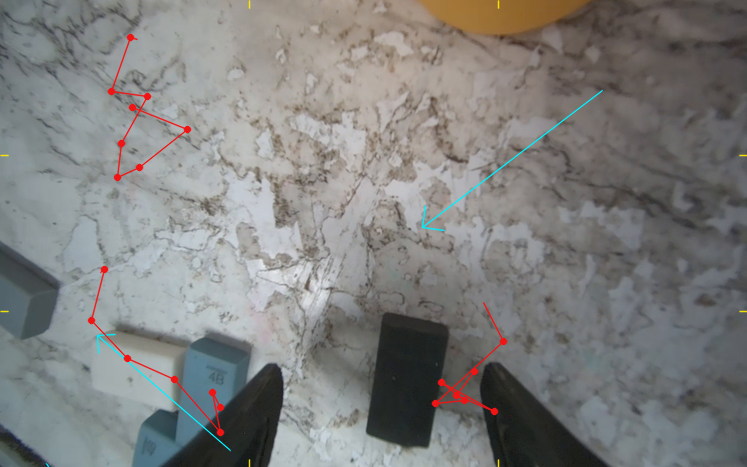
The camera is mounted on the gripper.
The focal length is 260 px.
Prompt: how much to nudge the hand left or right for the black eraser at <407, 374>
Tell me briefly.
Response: For the black eraser at <407, 374>: 1.2 cm to the right.

